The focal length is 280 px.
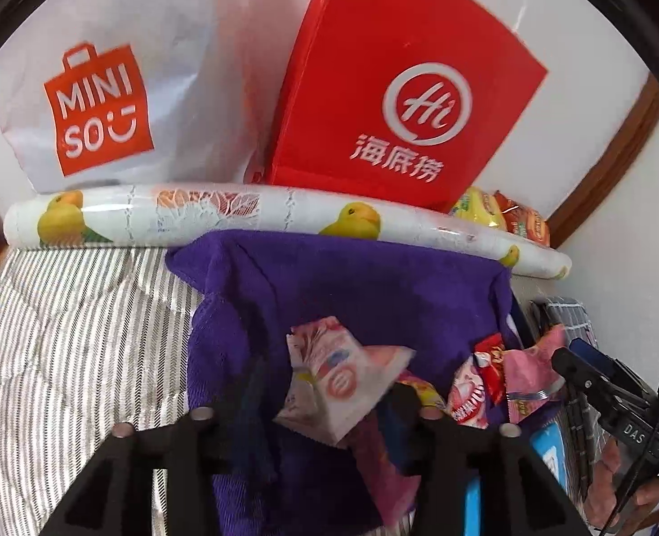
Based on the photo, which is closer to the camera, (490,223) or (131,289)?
(131,289)

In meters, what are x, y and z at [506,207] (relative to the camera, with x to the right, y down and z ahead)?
(0.334, -0.120, 0.437)

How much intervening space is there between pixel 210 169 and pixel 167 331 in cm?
13.2

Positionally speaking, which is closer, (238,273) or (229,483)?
(229,483)

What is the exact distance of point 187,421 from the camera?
2.59 inches

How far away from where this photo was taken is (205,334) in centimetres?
13.5

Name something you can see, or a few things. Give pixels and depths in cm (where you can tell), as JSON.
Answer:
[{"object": "red packet", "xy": [491, 369], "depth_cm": 22.0}, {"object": "pale pink-and-white packet", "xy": [342, 383]}, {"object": "white Miniso bag", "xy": [95, 113]}, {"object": "purple cloth", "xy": [342, 284], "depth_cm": 23.6}]

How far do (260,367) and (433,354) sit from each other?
0.585 ft

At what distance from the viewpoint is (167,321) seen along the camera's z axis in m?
0.172

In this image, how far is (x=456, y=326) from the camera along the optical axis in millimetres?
258

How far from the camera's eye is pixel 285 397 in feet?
0.523

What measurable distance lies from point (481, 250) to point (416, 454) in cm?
28.8

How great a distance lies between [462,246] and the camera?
0.279m

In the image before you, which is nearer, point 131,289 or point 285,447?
point 285,447

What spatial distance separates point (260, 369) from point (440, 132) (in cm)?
24.7

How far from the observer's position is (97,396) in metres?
0.119

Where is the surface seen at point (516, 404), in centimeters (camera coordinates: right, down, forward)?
(17.8, 12.2, 19.1)

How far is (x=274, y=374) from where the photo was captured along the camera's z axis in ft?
0.551
